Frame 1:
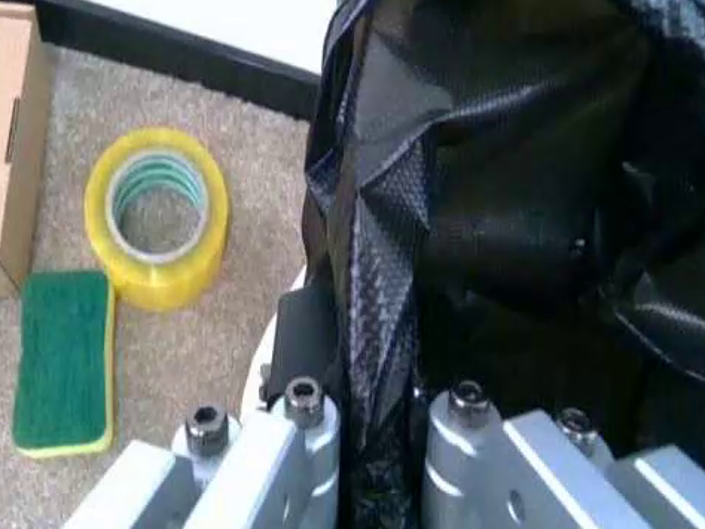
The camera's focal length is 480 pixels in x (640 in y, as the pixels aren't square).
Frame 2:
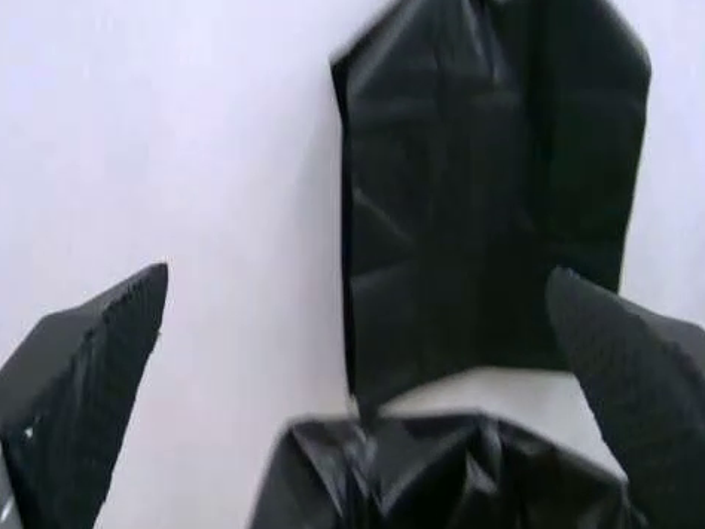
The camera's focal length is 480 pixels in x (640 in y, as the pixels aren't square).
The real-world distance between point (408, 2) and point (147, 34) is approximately 23.2 cm.
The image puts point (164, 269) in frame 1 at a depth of 40.1 cm.
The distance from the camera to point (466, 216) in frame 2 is 49.6 cm.
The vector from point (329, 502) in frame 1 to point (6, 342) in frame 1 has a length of 39.7 cm.
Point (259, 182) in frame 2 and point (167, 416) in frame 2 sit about 21.5 cm from each other.
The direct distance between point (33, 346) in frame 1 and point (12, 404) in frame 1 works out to 4.0 cm.
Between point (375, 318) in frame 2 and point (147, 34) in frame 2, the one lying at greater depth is point (375, 318) in frame 2.
